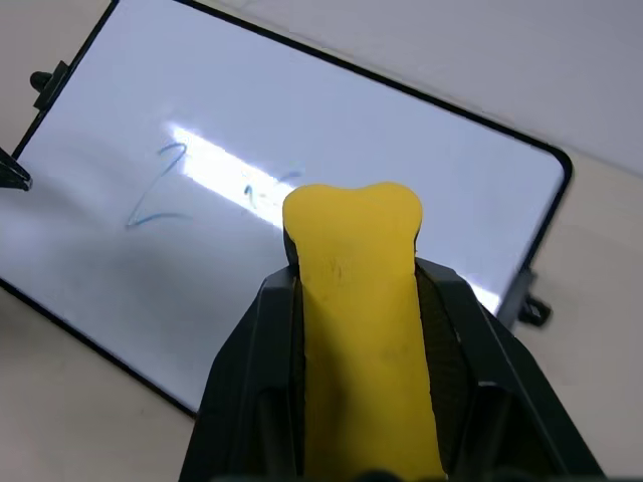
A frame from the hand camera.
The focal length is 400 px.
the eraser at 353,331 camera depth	3.4 inches
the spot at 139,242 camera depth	8.0 inches
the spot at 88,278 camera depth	8.0 inches
